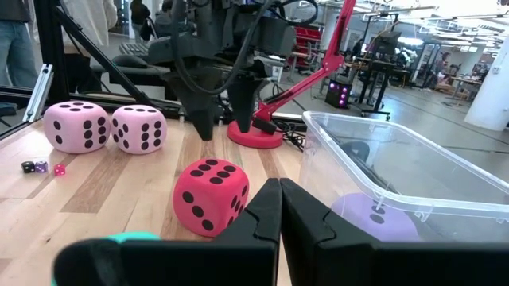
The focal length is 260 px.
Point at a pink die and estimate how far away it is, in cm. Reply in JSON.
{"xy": [76, 122], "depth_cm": 44.7}
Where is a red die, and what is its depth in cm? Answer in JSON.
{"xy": [211, 191], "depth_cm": 30.8}
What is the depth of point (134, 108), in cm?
51.6
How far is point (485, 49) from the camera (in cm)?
506.5
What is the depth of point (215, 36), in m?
0.278
